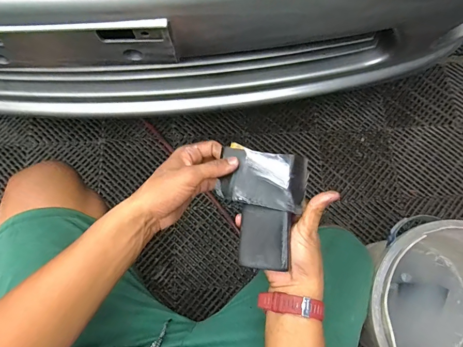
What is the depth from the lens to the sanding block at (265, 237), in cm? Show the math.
Edges: (265, 207), (265, 270)
True size parallel to the image plane ≈ 7.9 cm
Size in the image = 270 - 207 = 63 px
Focal length ≈ 330 px
Distance from the camera = focal length * true size / size in the image = 330 * 7.9 / 63 = 41.4 cm
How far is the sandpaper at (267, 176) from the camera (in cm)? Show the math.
Edges: (217, 181), (304, 197)
True size parallel to the image plane ≈ 11.2 cm
Size in the image = sqrt((304 - 217)^2 + (197 - 181)^2) = 88 px
Distance from the camera = focal length * true size / size in the image = 330 * 11.2 / 88 = 42.0 cm
